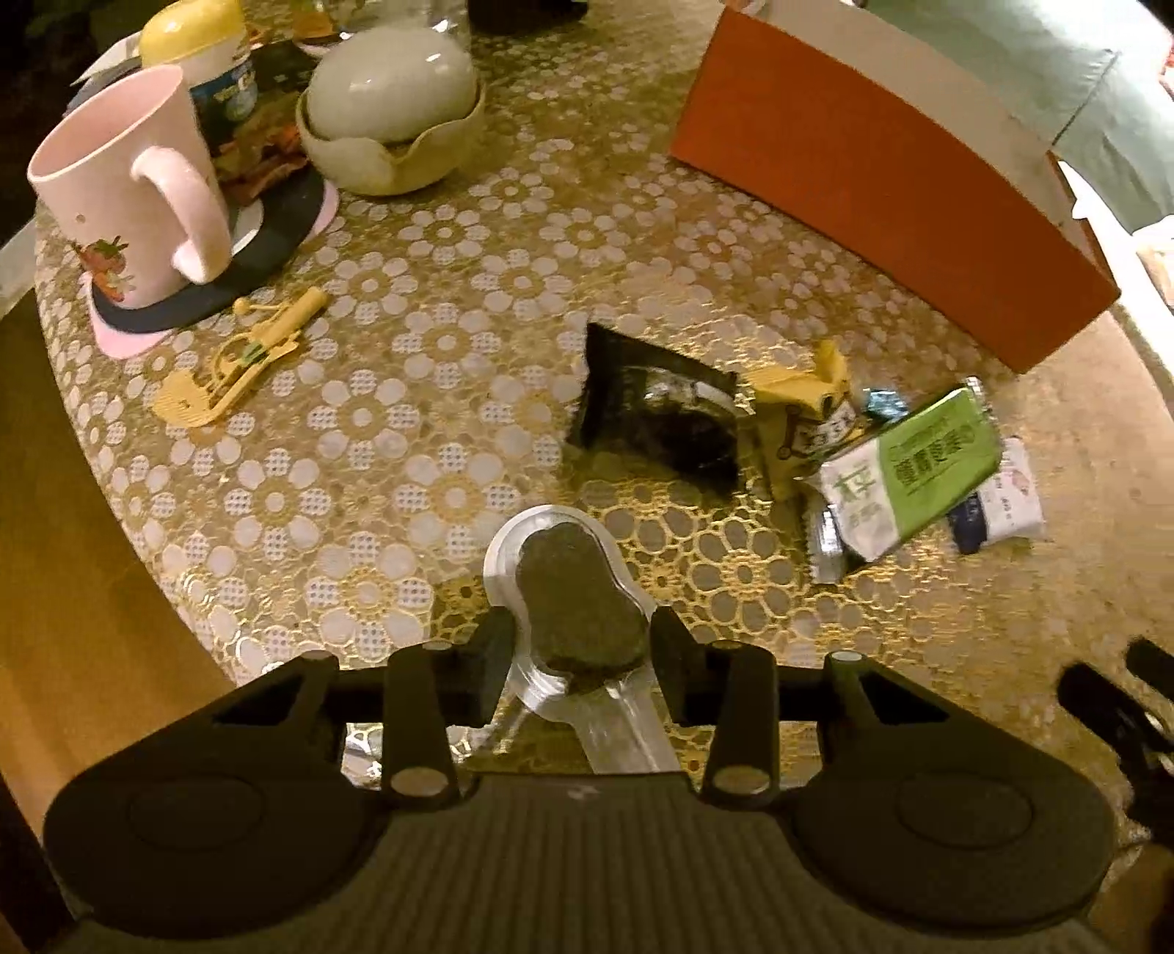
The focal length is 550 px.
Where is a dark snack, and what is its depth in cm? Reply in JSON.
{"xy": [650, 398], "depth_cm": 18.3}
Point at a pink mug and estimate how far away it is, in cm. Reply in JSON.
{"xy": [148, 210], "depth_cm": 15.0}
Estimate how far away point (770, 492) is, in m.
0.22
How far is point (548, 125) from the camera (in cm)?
28.4
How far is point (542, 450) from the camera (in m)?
0.21
